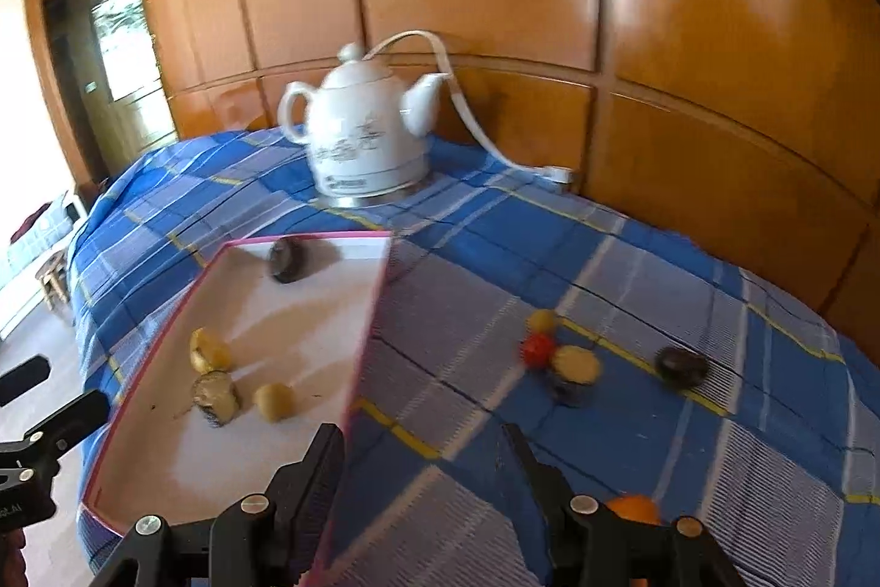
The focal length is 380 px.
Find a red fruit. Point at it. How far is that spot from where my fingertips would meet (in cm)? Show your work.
Where the fingertips would meet: at (421, 435), depth ≈ 12.9 cm
Red fruit: at (536, 347), depth ≈ 25.3 cm
Ahead = object depth - fingertip depth = 25.3 - 12.9 = 12.4 cm
Right of the fingertips ≈ 8.1 cm
Down from the fingertips ≈ -2.5 cm
Distance = √(ahead² + right² + down²) = √(12.4² + 8.1² + (-2.5)²) = 15.0 cm
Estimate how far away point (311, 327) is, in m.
0.299
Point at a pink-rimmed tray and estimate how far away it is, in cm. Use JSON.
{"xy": [302, 333], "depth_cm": 29.5}
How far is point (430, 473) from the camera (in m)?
0.216
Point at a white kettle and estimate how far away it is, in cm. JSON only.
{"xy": [366, 127], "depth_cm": 36.5}
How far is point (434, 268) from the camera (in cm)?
34.0
